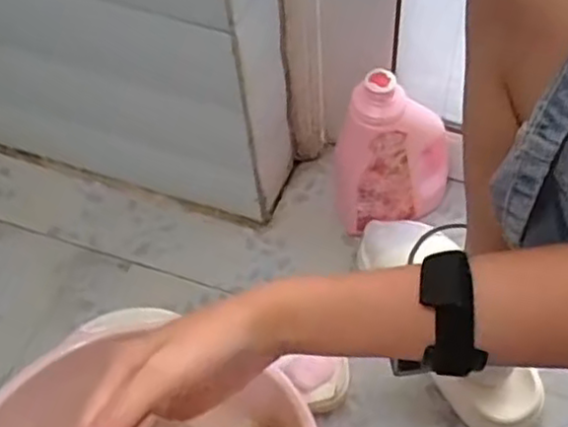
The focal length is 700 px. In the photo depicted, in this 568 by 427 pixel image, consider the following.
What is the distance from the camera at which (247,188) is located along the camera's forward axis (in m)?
0.808

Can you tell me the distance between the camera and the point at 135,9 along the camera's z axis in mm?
631

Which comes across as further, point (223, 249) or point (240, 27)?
point (223, 249)

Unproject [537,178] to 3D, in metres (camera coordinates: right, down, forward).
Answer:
(0.145, -0.020, 0.383)

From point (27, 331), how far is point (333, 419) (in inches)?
13.80

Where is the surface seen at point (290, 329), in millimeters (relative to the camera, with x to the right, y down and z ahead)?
(5, 65, 388)

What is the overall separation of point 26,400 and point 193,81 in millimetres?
319

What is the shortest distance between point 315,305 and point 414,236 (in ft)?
1.318

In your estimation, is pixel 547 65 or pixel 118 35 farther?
pixel 118 35

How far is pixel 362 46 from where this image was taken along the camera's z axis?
2.385 ft

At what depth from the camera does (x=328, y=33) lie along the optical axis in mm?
717

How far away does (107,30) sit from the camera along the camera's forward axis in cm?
66.4

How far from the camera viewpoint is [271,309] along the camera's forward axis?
1.265 feet

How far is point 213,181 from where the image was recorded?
0.815 metres

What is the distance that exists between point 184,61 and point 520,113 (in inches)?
13.78

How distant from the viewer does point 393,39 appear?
0.719 meters

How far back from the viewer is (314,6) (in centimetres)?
68.9

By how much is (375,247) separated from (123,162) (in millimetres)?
312

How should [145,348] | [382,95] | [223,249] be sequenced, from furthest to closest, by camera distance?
[223,249] → [382,95] → [145,348]

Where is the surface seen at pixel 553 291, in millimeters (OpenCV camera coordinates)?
(142, 41, 350)

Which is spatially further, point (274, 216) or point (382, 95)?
point (274, 216)

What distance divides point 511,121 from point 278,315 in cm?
18.7

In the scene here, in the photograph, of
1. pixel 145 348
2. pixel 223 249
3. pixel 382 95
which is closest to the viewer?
pixel 145 348
